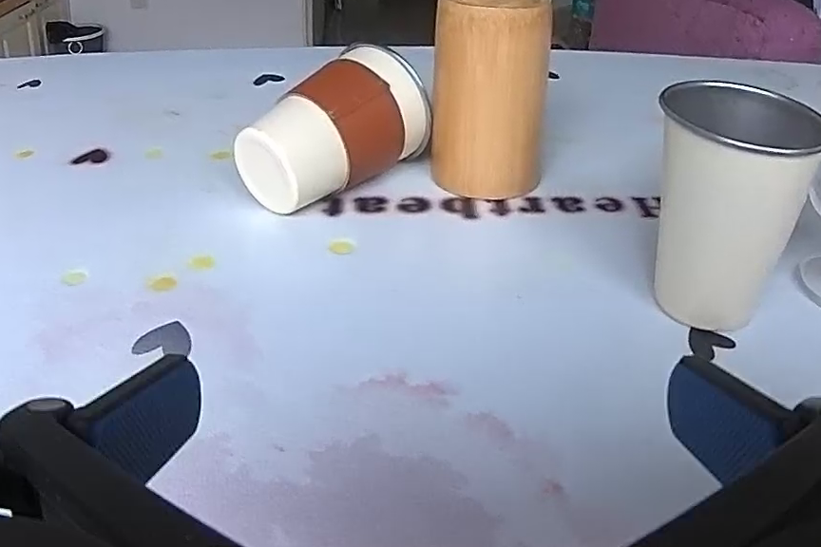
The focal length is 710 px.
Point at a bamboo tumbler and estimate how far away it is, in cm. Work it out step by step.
Pixel: (490, 90)
Edge pixels: (433, 89), (546, 95)
Size in pixels = √((546 - 433)² + (95 - 89)²) = 113 px
Real size ≈ 6.6 cm
Distance = focal length · real size / size in pixels = 710 · 6.6 / 113 = 41.5 cm
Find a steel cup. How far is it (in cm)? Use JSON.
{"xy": [728, 204], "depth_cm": 28.0}
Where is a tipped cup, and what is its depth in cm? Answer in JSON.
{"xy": [332, 136], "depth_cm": 39.0}
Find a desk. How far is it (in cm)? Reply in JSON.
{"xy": [341, 340], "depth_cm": 30.9}
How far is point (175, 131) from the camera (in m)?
0.51
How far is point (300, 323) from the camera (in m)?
0.32
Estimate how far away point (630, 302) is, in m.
0.34
